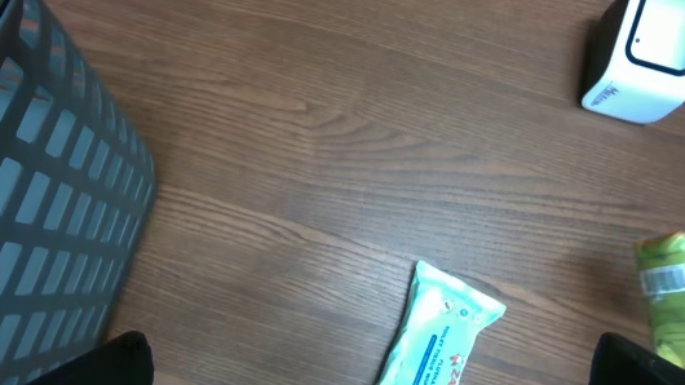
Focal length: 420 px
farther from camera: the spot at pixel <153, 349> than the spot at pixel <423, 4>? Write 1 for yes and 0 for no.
0
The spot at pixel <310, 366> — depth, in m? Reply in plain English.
Its depth is about 0.374 m.
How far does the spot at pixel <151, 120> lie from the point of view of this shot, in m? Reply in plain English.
That's 0.426 m.
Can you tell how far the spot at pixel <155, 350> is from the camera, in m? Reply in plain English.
The depth is 0.374 m.
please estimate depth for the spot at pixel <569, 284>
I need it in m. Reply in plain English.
Approximately 0.399 m.
